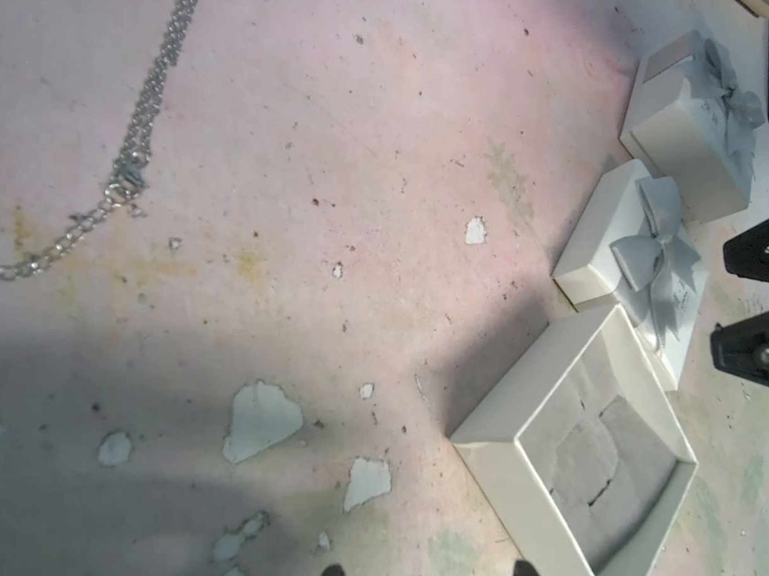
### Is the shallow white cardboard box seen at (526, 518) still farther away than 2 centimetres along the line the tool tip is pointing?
Yes.

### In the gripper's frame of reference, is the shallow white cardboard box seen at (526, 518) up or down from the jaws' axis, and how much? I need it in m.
0.021 down

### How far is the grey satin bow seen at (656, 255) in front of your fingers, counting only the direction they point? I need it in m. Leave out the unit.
0.112

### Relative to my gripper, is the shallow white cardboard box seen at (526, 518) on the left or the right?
right

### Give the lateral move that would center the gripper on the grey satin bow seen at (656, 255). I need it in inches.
3.9 to the right

